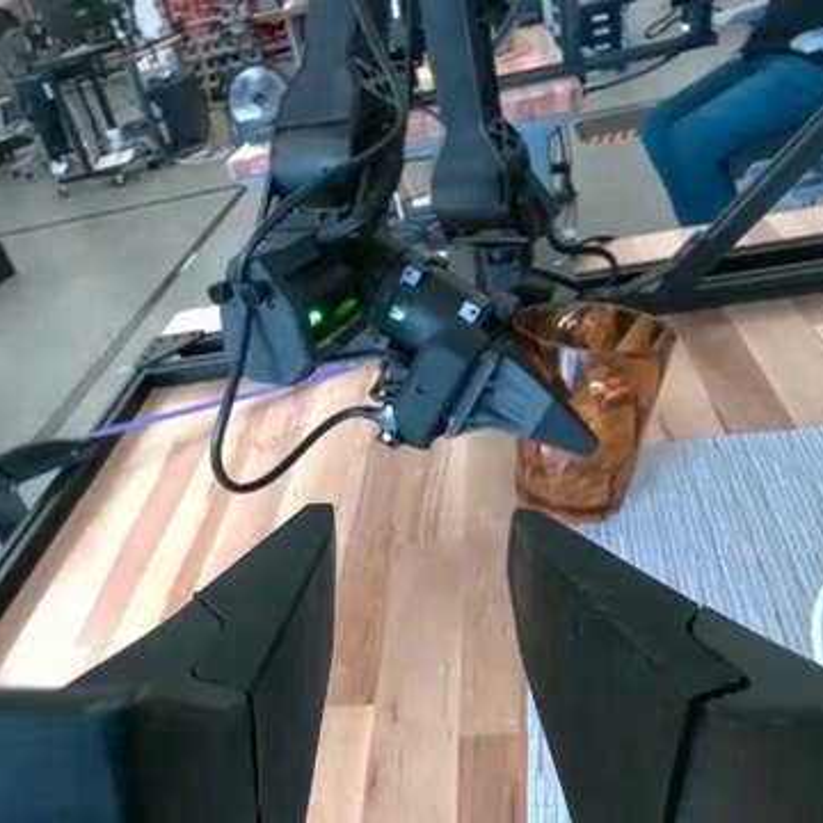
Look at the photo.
A hand reaching in from which edge of the photo is more likely to knock the cup, left or right? right
Would you need to subtract from the cup's x-coordinate to reach the centre's x? yes
